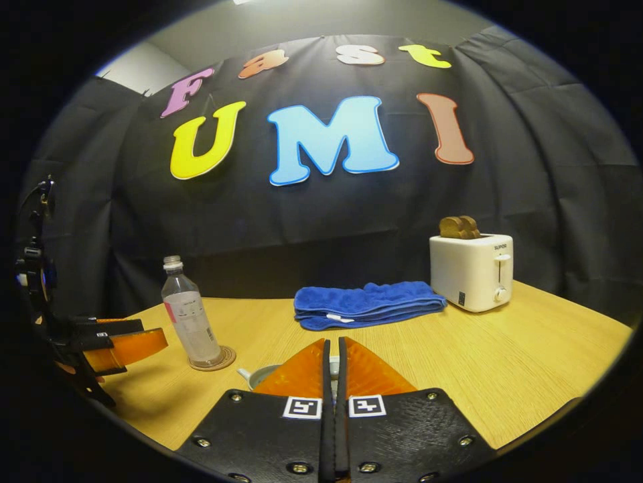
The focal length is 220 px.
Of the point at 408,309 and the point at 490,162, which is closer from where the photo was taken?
the point at 408,309

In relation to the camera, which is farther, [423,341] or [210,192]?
[210,192]

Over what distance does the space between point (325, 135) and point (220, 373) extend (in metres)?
0.716

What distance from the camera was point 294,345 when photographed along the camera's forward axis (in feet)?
1.109

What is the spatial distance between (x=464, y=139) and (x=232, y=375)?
36.57 inches

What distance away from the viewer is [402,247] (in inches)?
22.97

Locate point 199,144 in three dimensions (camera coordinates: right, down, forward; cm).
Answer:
(-47.3, -42.4, 65.3)

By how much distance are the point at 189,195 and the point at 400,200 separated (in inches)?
28.37

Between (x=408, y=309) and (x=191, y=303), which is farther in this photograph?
(x=408, y=309)

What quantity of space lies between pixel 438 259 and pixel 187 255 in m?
0.813

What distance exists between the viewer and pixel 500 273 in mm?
299

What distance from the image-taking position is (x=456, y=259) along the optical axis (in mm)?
387

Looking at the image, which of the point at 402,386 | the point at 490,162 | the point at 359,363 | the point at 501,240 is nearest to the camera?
the point at 402,386

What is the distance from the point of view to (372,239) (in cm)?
59.3

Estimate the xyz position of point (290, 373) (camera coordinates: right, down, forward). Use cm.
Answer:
(-1.7, 7.6, 9.0)

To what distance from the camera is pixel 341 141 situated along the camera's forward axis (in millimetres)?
593

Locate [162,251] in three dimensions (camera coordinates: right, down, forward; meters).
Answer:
(-0.645, 0.039, 0.694)

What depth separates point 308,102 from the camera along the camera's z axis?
612 mm

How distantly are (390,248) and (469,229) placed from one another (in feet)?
0.783

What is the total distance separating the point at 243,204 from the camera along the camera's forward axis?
0.640 meters

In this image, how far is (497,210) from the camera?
20.71 inches

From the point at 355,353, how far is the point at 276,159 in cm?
65.0

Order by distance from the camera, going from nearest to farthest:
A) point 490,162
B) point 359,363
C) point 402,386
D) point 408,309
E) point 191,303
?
point 402,386
point 359,363
point 191,303
point 408,309
point 490,162
